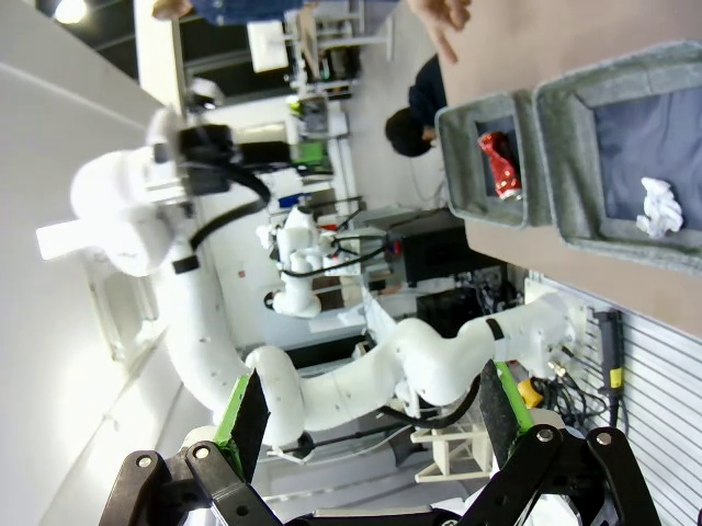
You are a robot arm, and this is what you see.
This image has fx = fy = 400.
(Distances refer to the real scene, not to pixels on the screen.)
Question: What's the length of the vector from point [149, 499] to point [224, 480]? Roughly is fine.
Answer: 2 centimeters.

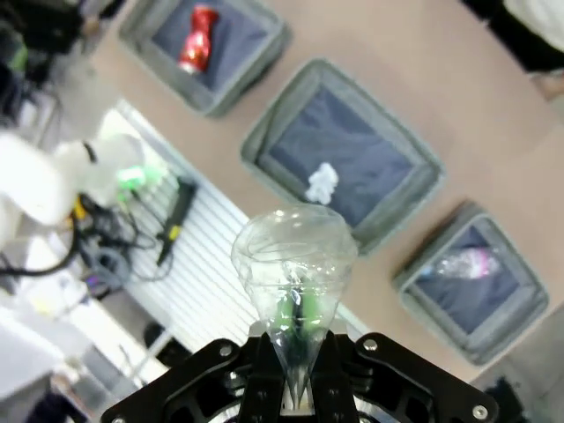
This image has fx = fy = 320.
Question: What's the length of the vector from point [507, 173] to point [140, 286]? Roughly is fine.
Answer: 99 centimeters.

